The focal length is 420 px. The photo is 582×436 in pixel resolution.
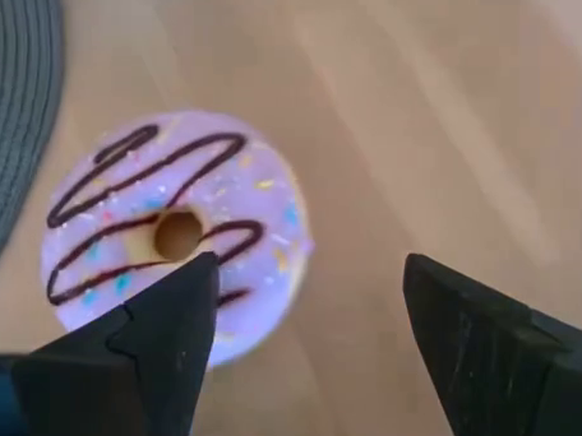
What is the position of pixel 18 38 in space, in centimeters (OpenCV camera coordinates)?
(-11.3, -7.4, 16.5)

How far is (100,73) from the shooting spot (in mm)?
159

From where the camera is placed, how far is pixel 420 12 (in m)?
0.161

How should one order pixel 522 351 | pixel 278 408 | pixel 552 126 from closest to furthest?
pixel 522 351 < pixel 278 408 < pixel 552 126

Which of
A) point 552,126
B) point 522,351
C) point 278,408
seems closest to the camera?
point 522,351

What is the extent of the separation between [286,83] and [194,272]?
0.090 meters

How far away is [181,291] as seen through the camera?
82 mm

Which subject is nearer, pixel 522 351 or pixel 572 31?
pixel 522 351

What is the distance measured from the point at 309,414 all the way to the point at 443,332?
2.24 inches

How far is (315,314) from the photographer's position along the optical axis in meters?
0.132

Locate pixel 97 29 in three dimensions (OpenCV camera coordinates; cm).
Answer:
(-8.0, -7.7, 16.5)

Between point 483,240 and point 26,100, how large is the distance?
0.579ft

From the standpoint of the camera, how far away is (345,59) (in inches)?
6.16

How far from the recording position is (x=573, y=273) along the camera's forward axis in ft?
0.435

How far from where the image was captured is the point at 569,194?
139mm

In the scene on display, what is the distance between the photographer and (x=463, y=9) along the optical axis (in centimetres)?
16.0

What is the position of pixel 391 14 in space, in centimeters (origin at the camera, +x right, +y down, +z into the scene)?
(3.9, -7.9, 16.1)

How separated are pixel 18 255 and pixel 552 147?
0.619 ft

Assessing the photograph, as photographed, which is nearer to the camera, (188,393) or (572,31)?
(188,393)

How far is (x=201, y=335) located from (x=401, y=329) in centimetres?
6.7

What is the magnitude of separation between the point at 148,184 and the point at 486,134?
0.387ft

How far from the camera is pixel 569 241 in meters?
0.135

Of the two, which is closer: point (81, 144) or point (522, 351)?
point (522, 351)
